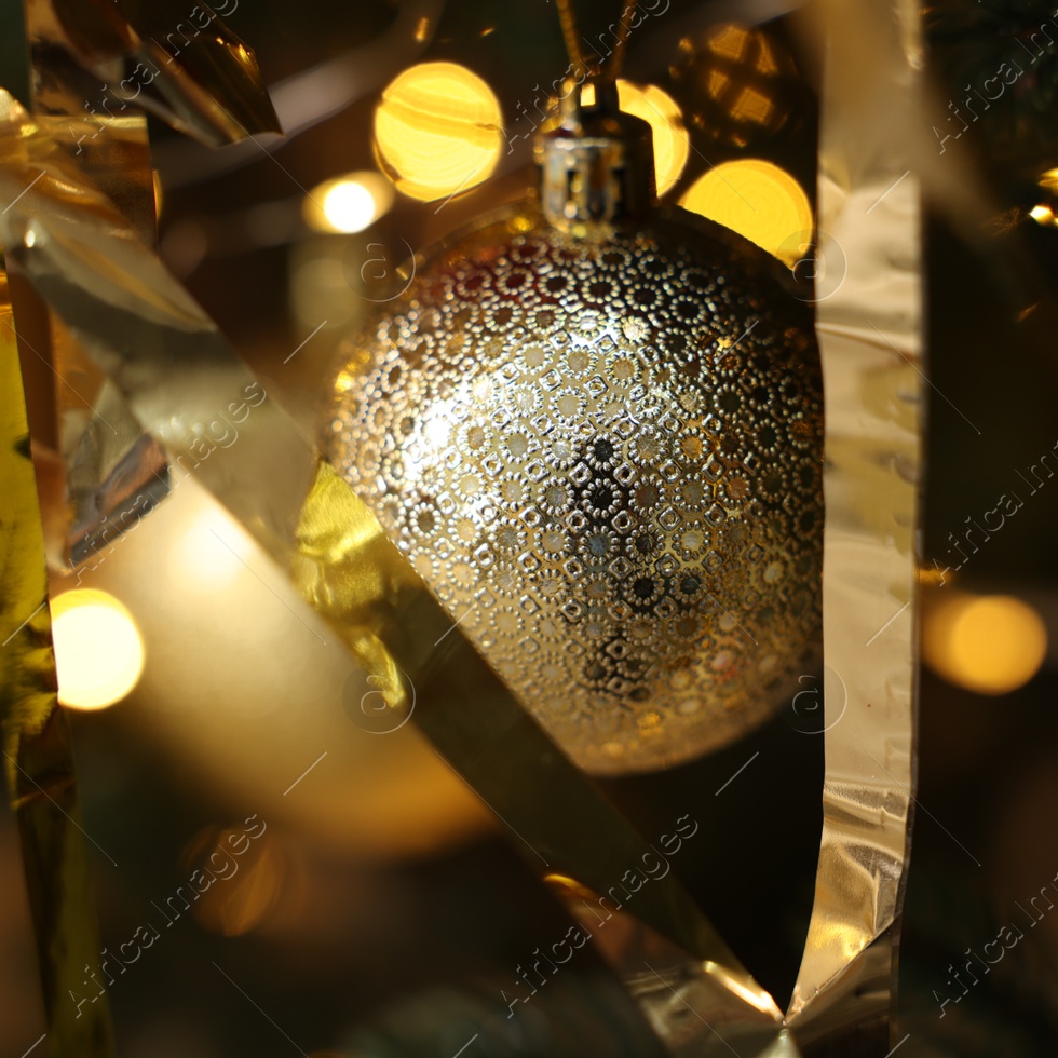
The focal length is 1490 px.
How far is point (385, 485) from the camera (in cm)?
16.4
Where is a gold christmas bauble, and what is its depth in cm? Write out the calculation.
Pixel: (602, 473)
Endpoints: (483, 225), (732, 737)
Span in pixels = √((732 - 483)² + (737 - 225)²) = 569 px
Physical span ≈ 6.2 cm
Depth = focal length · physical span / span in pixels = 1490 · 6.2 / 569 = 16.2 cm
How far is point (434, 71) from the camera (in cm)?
22.8
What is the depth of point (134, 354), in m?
0.158
